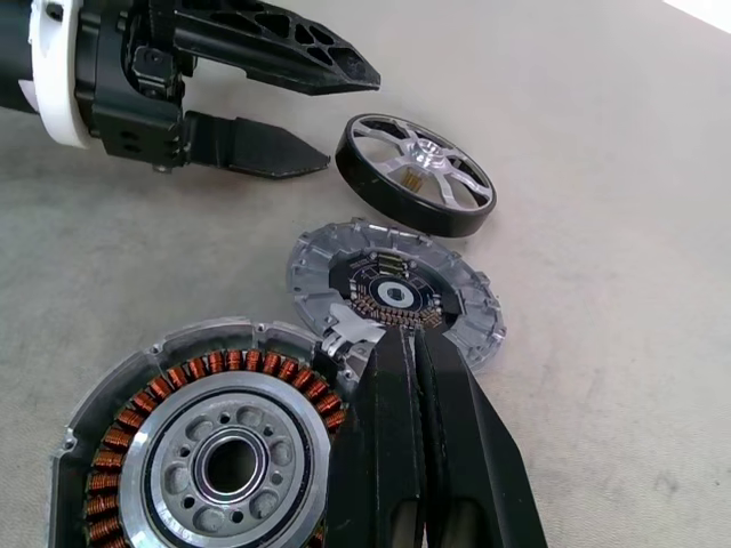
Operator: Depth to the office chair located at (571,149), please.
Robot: not in view
